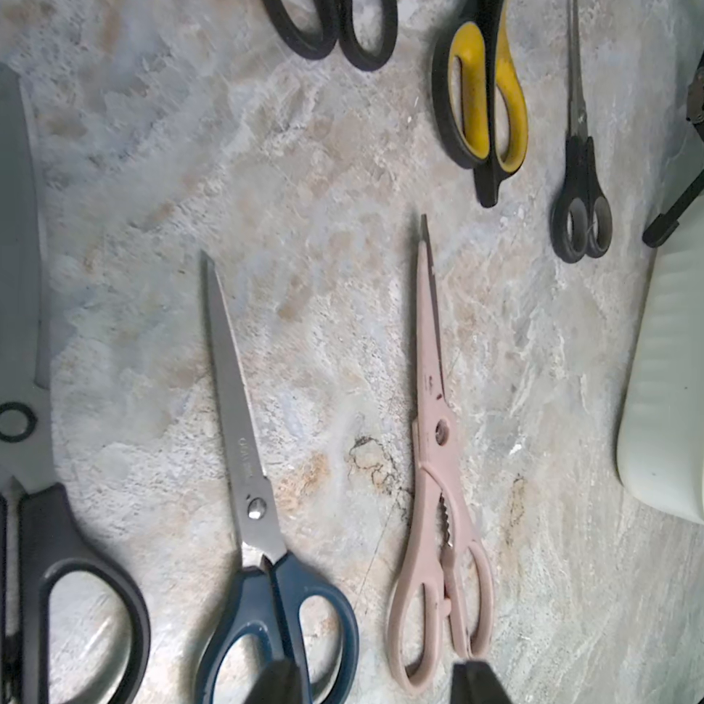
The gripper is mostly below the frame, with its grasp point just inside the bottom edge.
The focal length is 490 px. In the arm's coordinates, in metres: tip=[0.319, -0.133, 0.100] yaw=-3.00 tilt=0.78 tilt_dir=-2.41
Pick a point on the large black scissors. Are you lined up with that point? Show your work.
Large black scissors: pixel (335, 15)
Where the gripper would land if it went straight down: (202, 552)
Error right in the image: about 0.047 m
Error up in the image: about 0.176 m
Image right, in the arm's axes = (cos(yaw), sin(yaw)) = (cos(-3.00), sin(-3.00)) = (-0.990, -0.141)
Image up, in the arm's axes = (-sin(yaw), cos(yaw)) = (0.141, -0.990)
Move = error right * image right + error up * image up = 0.047 * (-0.990, -0.141) + 0.176 * (0.141, -0.990) = (-0.022, -0.181) m
New position = tip + move = (0.319, -0.133) + (-0.022, -0.181) = (0.297, -0.314) m
Length of the move = sqrt((-0.022)^2 + (-0.181)^2) = 0.182 m
Lined up (within 0.02 m)? 0.182 >= 0.02, so no
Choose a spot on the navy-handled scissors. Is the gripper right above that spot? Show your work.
Navy-handled scissors: pixel (272, 587)
Where the gripper would land if it went straight down: (202, 552)
Error right in the image: about 0.024 m
Error up in the image: about -0.016 m
Image right, in the arm's axes = (cos(yaw), sin(yaw)) = (cos(-3.00), sin(-3.00)) = (-0.990, -0.141)
Image up, in the arm's axes = (-sin(yaw), cos(yaw)) = (0.141, -0.990)
Move = error right * image right + error up * image up = 0.024 * (-0.990, -0.141) + (-0.016) * (0.141, -0.990) = (-0.026, 0.012) m
New position = tip + move = (0.319, -0.133) + (-0.026, 0.012) = (0.293, -0.121) m
Length of the move = sqrt((-0.026)^2 + 0.012^2) = 0.029 m
Lined up (within 0.02 m)? 0.029 >= 0.02, so no
